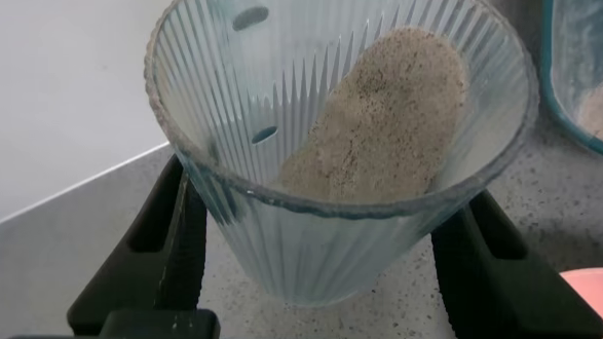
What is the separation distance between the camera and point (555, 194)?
0.869 ft

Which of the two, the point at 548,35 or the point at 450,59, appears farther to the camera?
the point at 548,35

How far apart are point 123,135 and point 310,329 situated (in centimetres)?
33.1

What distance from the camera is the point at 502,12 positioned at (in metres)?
0.320

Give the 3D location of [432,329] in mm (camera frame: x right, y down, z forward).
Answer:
(106, 129, 274)

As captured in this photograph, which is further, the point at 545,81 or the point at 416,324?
the point at 416,324

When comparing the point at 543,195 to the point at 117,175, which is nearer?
the point at 543,195

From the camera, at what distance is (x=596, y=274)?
189mm

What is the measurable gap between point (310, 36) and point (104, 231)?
471 millimetres

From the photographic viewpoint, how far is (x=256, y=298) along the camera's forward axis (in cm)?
34.4

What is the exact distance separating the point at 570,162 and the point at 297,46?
25.6cm

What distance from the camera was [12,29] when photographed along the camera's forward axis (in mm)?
262

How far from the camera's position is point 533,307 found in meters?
0.069

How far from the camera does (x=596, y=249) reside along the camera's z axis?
247 mm

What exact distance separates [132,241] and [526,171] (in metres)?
0.300

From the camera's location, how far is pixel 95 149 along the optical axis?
44.1cm

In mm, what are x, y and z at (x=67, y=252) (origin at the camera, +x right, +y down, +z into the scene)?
(-360, 127, 490)
